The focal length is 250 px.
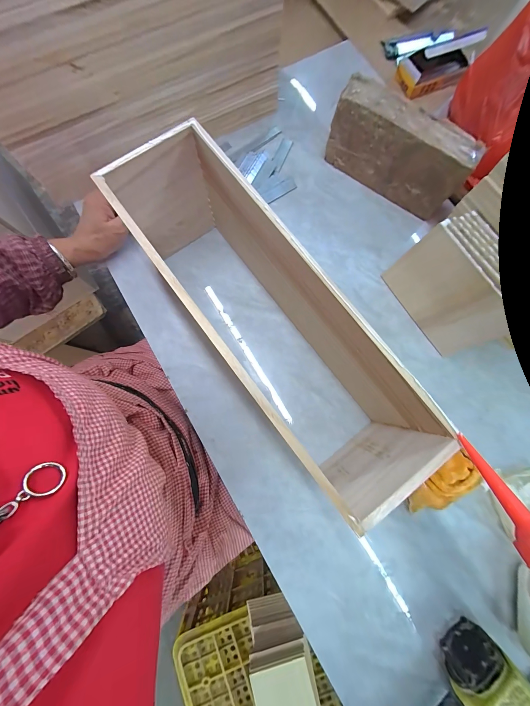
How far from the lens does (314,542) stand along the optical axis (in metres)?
0.337

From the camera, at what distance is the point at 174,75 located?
344 mm

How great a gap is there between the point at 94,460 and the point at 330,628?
0.362 metres

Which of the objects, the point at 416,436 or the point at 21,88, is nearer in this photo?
the point at 416,436

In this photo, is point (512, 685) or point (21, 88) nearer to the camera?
point (512, 685)

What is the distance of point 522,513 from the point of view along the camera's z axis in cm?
16.8

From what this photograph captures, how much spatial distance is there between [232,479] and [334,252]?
0.378 meters

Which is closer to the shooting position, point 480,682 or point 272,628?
point 480,682

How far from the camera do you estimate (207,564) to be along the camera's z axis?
0.376 m

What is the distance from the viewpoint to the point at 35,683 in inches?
4.09

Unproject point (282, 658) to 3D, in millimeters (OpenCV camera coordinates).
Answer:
(36, 644, 535)

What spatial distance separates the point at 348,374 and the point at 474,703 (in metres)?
0.361

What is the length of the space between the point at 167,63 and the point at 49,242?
0.919 ft

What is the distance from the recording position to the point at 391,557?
335 mm

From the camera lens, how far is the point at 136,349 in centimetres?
45.6

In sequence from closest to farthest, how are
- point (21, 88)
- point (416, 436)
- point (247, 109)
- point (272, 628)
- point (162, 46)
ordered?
point (416, 436) < point (21, 88) < point (162, 46) < point (247, 109) < point (272, 628)

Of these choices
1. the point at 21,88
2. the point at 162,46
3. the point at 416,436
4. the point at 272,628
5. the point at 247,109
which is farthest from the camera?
the point at 272,628

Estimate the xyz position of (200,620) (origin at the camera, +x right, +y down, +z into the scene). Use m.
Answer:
(-0.174, 0.721, 0.684)

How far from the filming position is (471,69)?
15.94 inches

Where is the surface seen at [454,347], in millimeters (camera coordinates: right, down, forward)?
(274, -7, 366)

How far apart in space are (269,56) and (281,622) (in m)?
1.103

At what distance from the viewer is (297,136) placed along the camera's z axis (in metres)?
0.461

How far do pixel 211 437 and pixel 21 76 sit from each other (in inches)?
18.53
